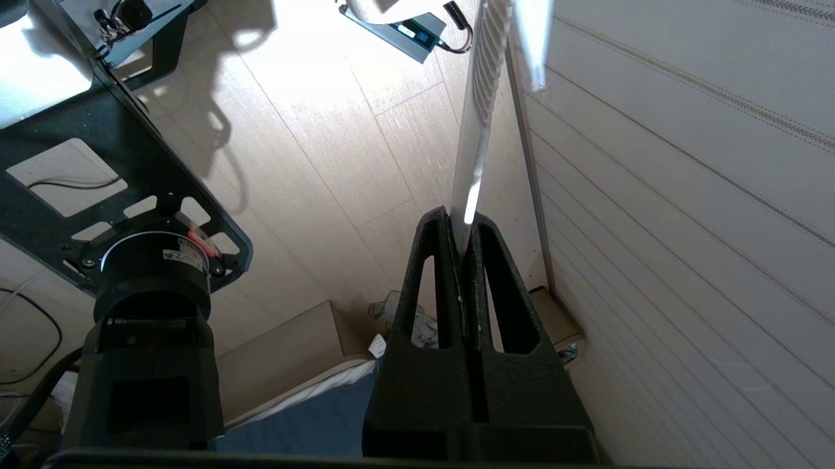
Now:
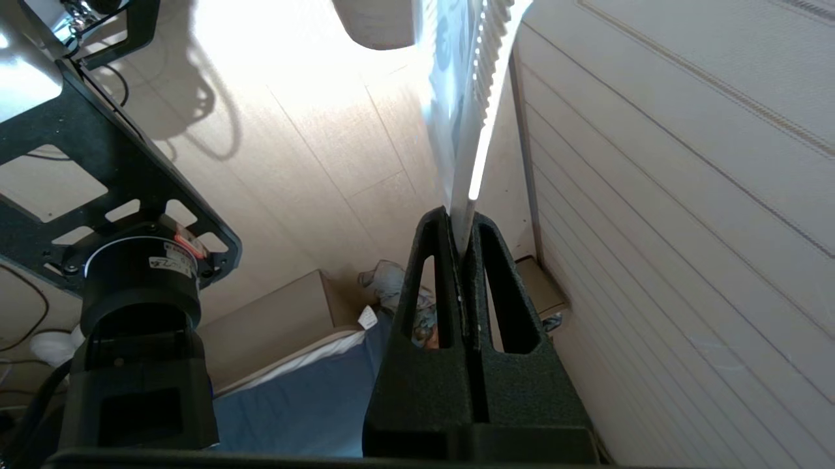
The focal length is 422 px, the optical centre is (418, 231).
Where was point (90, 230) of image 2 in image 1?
[108, 226]
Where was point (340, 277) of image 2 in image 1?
[351, 309]
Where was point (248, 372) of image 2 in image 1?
[257, 403]
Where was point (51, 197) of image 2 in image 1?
hidden
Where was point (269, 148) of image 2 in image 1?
[281, 177]
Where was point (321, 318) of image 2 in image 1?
[331, 348]
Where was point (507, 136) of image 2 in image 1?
[514, 164]
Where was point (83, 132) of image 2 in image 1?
[107, 126]
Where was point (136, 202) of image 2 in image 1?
[153, 198]
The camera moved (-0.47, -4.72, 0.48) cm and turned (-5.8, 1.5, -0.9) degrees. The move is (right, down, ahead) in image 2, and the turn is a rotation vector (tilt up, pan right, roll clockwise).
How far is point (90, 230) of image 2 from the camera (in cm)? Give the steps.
Same point in image 1: (108, 226)
Lens distortion: small
Without the rotation = (108, 226) rotated by (5.8, -1.5, 0.9) degrees = (89, 177)
Parallax in y = 177 - 230 = -53 px
Pixels from centre = 177 - 231 = -54 px
Depth = (focal length · move down - pixels from centre · move ahead) / parallax = (422 · (-4.72) - (-54) · 0.48) / (-53) = (-1991.84 - (-25.92)) / (-53) = -1965.92 / (-53) = 37.1 cm
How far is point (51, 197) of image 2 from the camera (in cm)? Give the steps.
Same point in image 1: hidden, so can't triangulate
Depth by eye ≈ 98.4 cm
